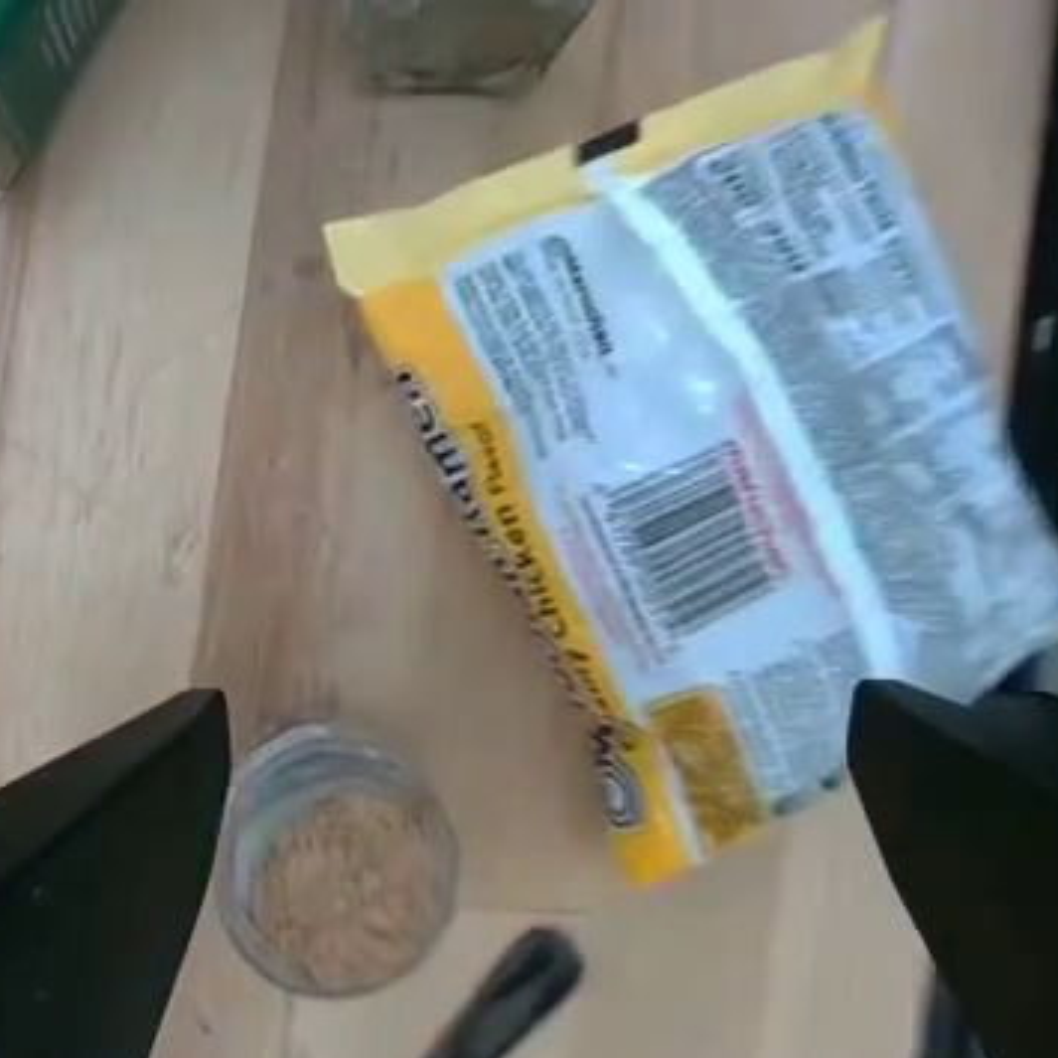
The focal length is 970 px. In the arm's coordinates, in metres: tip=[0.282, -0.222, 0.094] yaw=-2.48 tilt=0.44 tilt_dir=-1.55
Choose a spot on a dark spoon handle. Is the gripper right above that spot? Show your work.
Dark spoon handle: pixel (493, 984)
Where the gripper would land: (367, 635)
Gap right in the picture ≈ 0.027 m
Gap up in the picture ≈ -0.077 m
Picture right, in the arm's axes = (cos(yaw), sin(yaw)) = (cos(-2.48), sin(-2.48)) = (-0.789, -0.614)
Picture up, in the arm's axes = (-sin(yaw), cos(yaw)) = (0.614, -0.789)
Move = gap right × picture right + gap up × picture up = 0.027 × (-0.789, -0.614) + (-0.077) × (0.614, -0.789) = (-0.069, 0.044) m
New position = tip + move = (0.282, -0.222) + (-0.069, 0.044) = (0.213, -0.178) m
Distance to move = √((-0.069)² + 0.044²) = 0.082 m
Lined up (within 0.02 m)? 0.082 ≥ 0.02, so no
